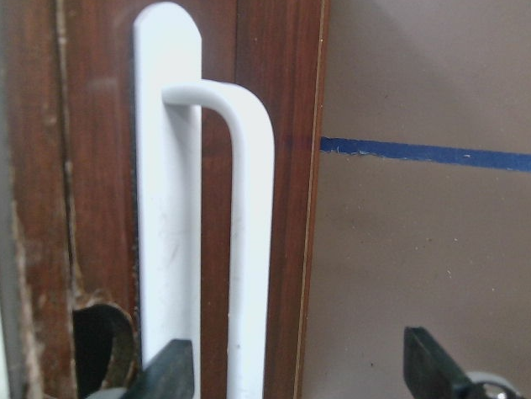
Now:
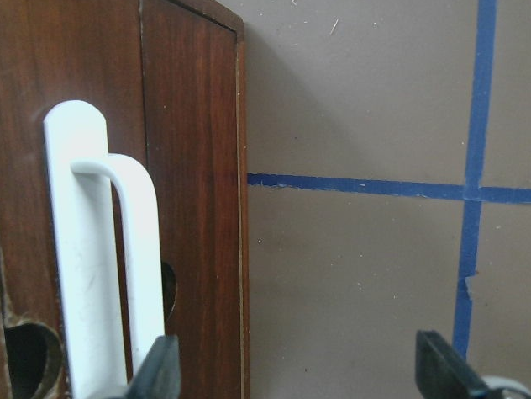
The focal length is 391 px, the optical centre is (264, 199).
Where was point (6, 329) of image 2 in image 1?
[74, 312]
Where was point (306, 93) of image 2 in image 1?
[405, 42]
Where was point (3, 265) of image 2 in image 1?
[74, 223]
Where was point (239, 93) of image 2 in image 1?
[321, 40]
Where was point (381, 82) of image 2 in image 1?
[506, 30]
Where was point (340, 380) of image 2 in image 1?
hidden
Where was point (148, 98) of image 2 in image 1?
[241, 22]
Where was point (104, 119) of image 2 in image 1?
[199, 36]
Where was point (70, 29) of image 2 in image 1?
out of view
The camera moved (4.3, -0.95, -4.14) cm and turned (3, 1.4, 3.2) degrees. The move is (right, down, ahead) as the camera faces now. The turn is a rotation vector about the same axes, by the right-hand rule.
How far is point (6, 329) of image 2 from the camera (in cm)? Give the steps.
Same point in image 1: (74, 312)
Lens distortion: small
Corrected for the turn = (74, 312) rotated by (-3, -1.4, -3.2) degrees = (66, 347)
Shift in x = 66 - 6 = 60 px
Pixels from centre = 66 - 264 = -198 px
Depth = (focal length * move right - pixels from centre * move ahead) / shift = (391 * 4.3 - (-198) * (-4.14)) / 60 = (1681.3 - 819.72) / 60 = 861.58 / 60 = 14.4 cm
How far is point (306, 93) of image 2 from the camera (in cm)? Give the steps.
Same point in image 1: (405, 42)
Lens distortion: small
Corrected for the turn = (405, 42) rotated by (-3, -1.4, -3.2) degrees = (384, 59)
Shift in x = 384 - 306 = 78 px
Pixels from centre = 384 - 264 = 120 px
Depth = (focal length * move right - pixels from centre * move ahead) / shift = (391 * 4.3 - 120 * (-4.14)) / 78 = (1681.3 - (-496.8)) / 78 = 2178.1 / 78 = 27.9 cm
